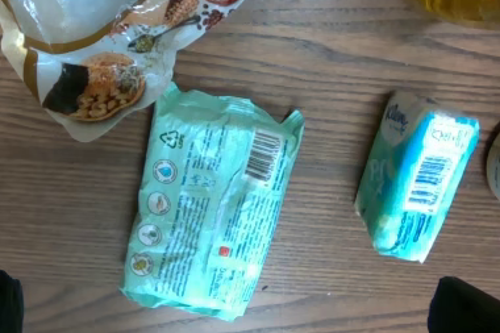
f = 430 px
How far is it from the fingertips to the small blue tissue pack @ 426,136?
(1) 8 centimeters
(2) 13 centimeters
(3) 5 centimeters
(2)
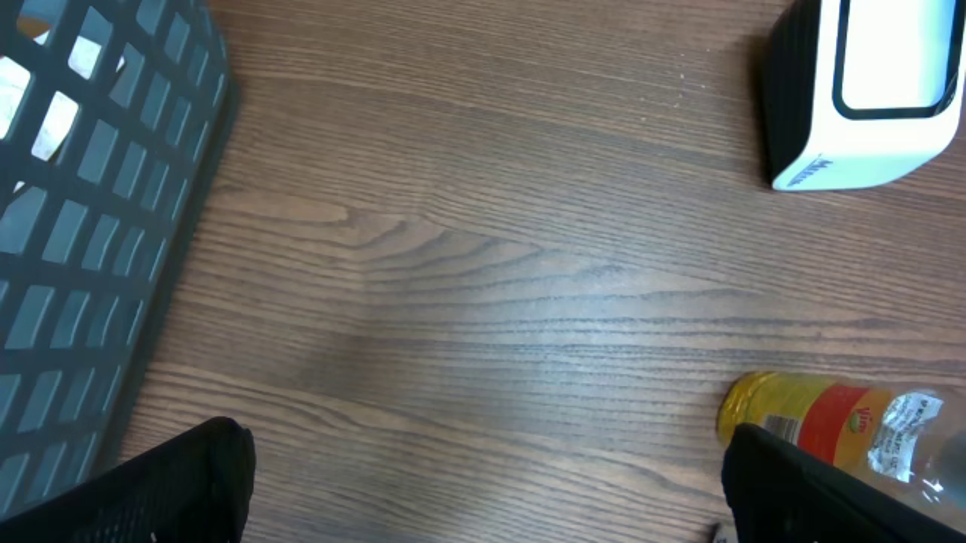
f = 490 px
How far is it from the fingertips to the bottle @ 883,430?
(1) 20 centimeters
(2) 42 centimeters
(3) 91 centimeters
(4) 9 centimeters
(1)
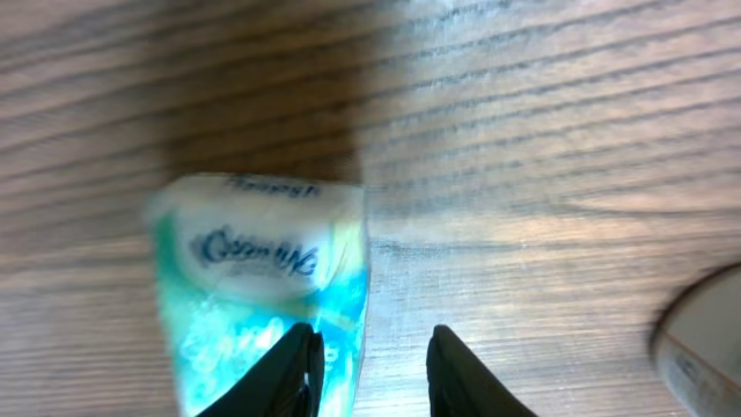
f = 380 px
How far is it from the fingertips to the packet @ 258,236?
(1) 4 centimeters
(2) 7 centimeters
(1)
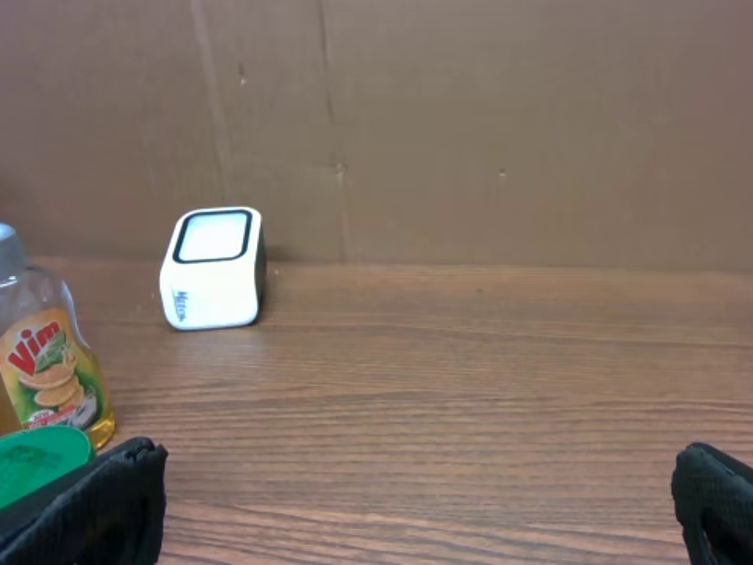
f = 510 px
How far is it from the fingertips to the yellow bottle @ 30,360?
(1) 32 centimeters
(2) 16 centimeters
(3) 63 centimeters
(1)
